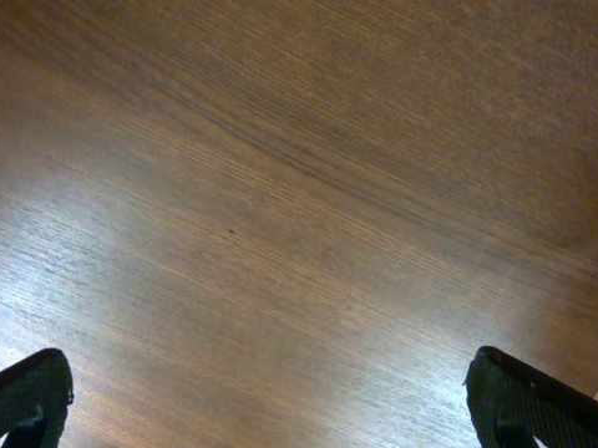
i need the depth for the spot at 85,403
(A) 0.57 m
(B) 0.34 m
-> (B) 0.34 m
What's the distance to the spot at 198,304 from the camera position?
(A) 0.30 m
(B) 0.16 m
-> (A) 0.30 m
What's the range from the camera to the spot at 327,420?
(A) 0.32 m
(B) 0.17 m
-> (A) 0.32 m
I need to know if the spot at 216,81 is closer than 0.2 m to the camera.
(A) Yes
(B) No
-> (B) No
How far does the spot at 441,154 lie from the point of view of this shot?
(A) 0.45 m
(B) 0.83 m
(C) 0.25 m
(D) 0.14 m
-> (C) 0.25 m
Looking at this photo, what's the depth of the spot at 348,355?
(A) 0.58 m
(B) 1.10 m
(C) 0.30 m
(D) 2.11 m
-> (C) 0.30 m
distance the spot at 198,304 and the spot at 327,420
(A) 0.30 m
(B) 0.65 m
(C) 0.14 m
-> (C) 0.14 m
